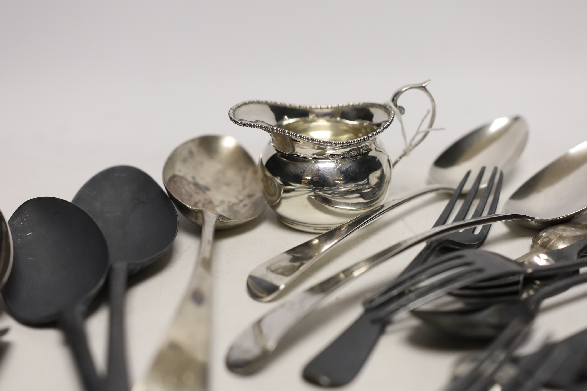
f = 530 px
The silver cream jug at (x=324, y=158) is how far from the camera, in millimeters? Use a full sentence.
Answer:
The silver cream jug at (x=324, y=158) appears at a camera distance of 258 millimeters.
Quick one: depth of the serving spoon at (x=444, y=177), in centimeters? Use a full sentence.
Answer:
Along the camera's viewing axis, the serving spoon at (x=444, y=177) is 33.9 centimeters out.
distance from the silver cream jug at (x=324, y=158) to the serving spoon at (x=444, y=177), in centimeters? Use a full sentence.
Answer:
Going straight from the silver cream jug at (x=324, y=158) to the serving spoon at (x=444, y=177) covers 11.4 centimeters.
